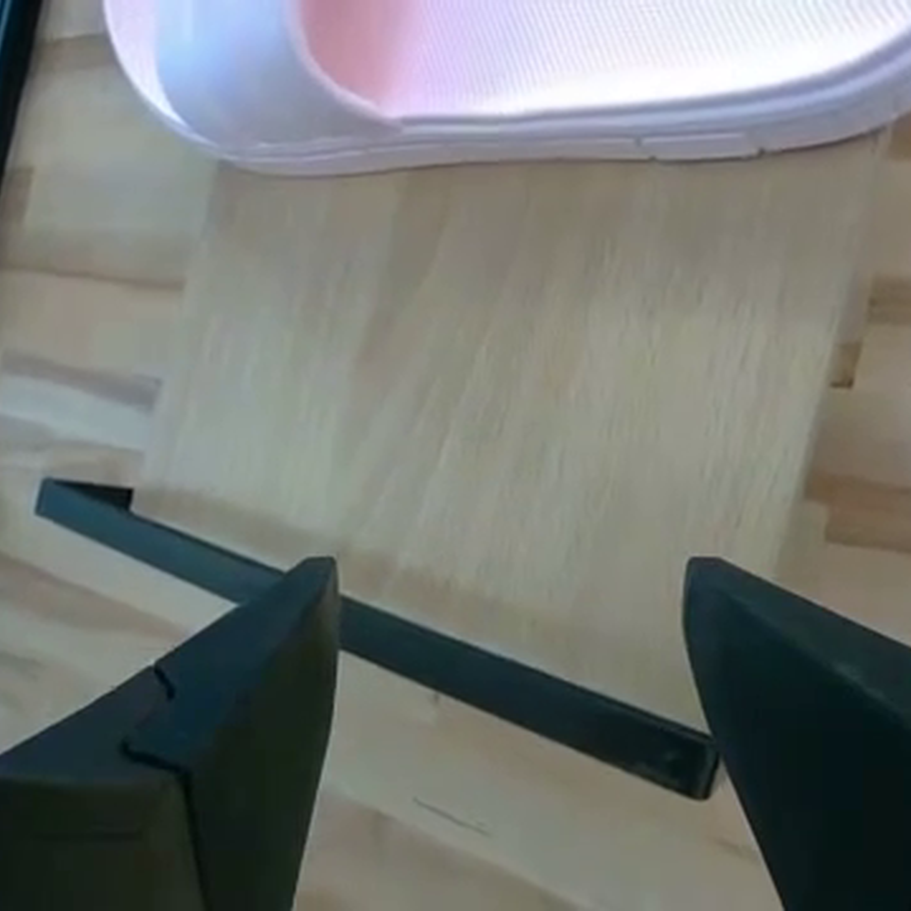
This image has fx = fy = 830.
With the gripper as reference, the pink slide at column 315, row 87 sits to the left.
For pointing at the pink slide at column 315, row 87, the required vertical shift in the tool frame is up.
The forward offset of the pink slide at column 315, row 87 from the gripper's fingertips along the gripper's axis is 11.4cm.
